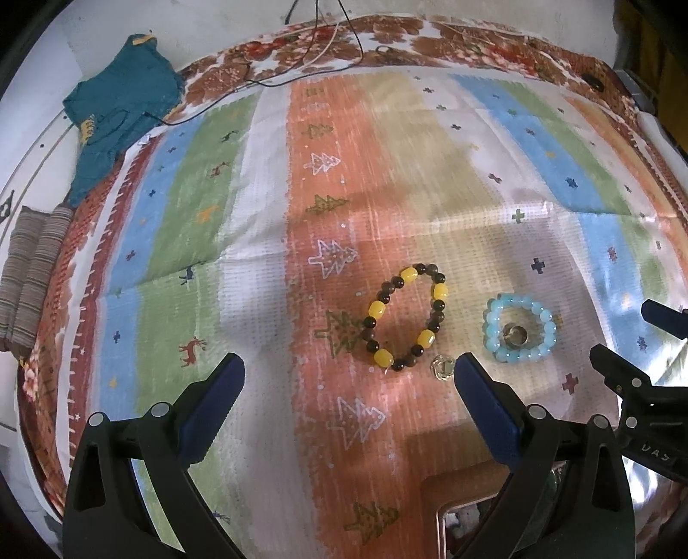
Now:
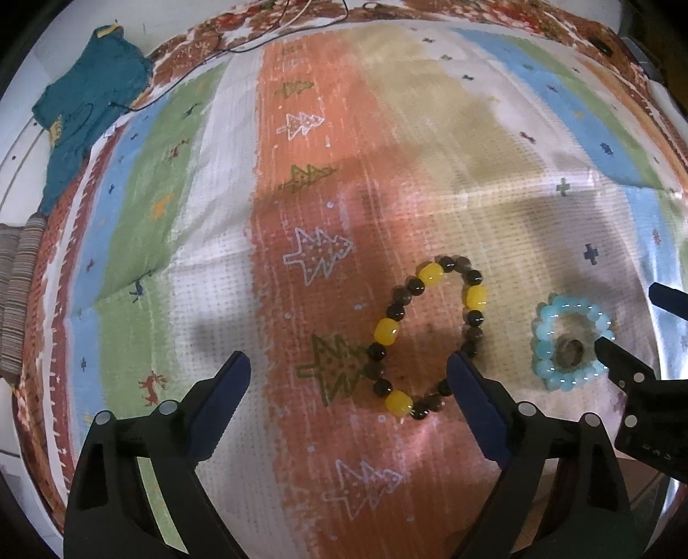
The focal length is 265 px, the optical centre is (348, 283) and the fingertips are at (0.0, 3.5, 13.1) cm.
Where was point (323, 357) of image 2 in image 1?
[333, 325]
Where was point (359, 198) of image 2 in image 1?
[363, 222]
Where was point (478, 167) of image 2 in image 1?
[450, 202]
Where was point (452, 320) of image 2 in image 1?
[422, 306]
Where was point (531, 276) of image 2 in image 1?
[484, 279]
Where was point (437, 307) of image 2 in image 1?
[412, 297]
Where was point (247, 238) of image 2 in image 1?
[284, 243]
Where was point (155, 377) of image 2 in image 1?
[197, 342]
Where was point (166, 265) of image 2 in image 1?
[216, 258]
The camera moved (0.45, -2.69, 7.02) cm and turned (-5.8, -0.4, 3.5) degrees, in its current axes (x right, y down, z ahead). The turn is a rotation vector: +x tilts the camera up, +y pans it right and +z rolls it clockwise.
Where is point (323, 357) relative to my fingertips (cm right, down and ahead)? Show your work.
In image 1: (333, 325)
Lens distortion: small
Without the rotation = (333, 325) rotated by (5.8, 0.4, -3.5) degrees = (337, 299)
Shift in y = 299 - 357 = -58 px
Pixels from centre = 299 - 283 = 16 px
Depth = (focal length * move down - pixels from centre * move ahead) / shift = (265 * (-2.69) - 16 * 7.02) / (-58) = (-712.85 - 112.32) / (-58) = -825.17 / (-58) = 14.2 cm
Right of the camera = (x - centre x) * depth / focal length = (323 - 348) * 14.2 / 265 = -1.3 cm
Down from the camera = (y - centre y) * depth / focal length = (357 - 283) * 14.2 / 265 = 4.0 cm
From the fingertips = (right, down, depth) - fingertips = (-1.3, 4.0, 14.2) - (0.0, 3.5, 13.1) = (-1.3, 0.5, 1.1) cm
Between the fingers? maybe
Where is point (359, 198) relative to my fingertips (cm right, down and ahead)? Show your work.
In image 1: (363, 222)
Lens distortion: small
Without the rotation = (363, 222) rotated by (5.8, 0.4, -3.5) degrees = (361, 192)
Shift in y = 192 - 198 = -6 px, too small to triangulate
Depth ~ 16.2 cm
Right of the camera ~ 0.7 cm
Down from the camera ~ -5.4 cm
From the fingertips = (right, down, depth) - fingertips = (0.7, -5.4, 16.2) - (0.0, 3.5, 13.1) = (0.7, -8.9, 3.1) cm
Between the fingers? no
